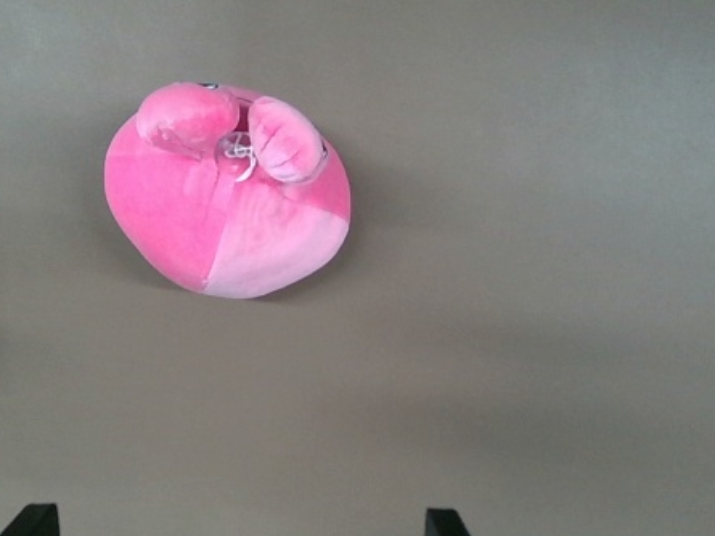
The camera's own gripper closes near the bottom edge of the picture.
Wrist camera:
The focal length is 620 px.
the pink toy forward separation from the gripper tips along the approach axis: 23.5 cm
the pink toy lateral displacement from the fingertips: 2.6 cm left
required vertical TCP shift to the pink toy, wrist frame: 10.2 cm up
